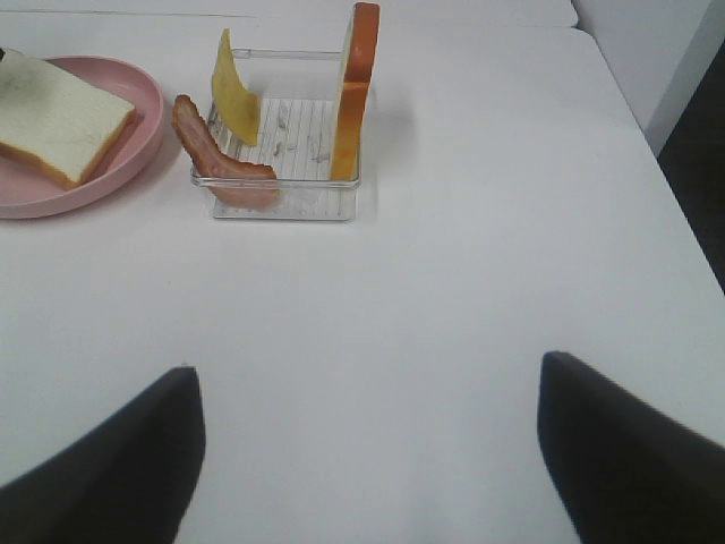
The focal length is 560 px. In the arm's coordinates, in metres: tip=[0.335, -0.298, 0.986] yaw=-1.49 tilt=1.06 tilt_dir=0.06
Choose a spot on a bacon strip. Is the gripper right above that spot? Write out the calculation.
Bacon strip: pixel (212, 163)
Spot straight below the gripper: below the picture
Offset right in the picture ≈ -0.106 m
Offset up in the picture ≈ 0.290 m
Picture right, in the arm's axes = (cos(yaw), sin(yaw)) = (cos(-1.49), sin(-1.49)) = (0.081, -0.997)
Picture up, in the arm's axes = (-sin(yaw), cos(yaw)) = (0.997, 0.081)
Move = offset right × picture right + offset up × picture up = -0.106 × (0.081, -0.997) + 0.290 × (0.997, 0.081) = (0.281, 0.129) m
Target = tip + move = (0.335, -0.298) + (0.281, 0.129) = (0.616, -0.169) m
Length of the move = √(0.281² + 0.129²) = 0.309 m
Lined up (within 0.02 m)? 0.309 ≥ 0.02, so no
